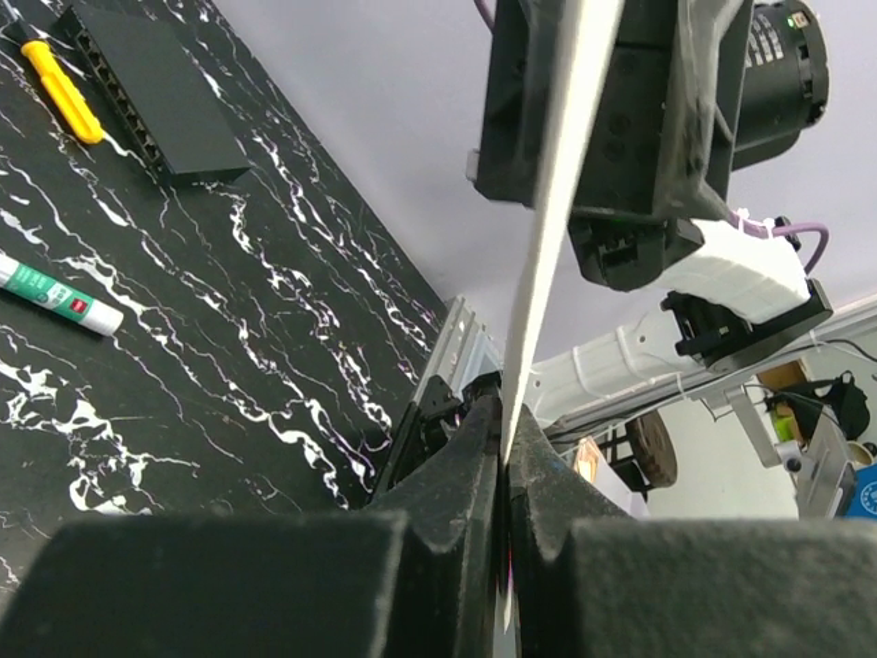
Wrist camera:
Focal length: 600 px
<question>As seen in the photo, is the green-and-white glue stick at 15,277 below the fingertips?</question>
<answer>no</answer>
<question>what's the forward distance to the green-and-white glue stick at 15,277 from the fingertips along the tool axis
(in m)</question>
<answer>roughly 0.188 m</answer>
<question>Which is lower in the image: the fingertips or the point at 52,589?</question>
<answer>the point at 52,589</answer>
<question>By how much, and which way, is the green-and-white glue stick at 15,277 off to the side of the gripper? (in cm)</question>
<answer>left by 31.9 cm</answer>
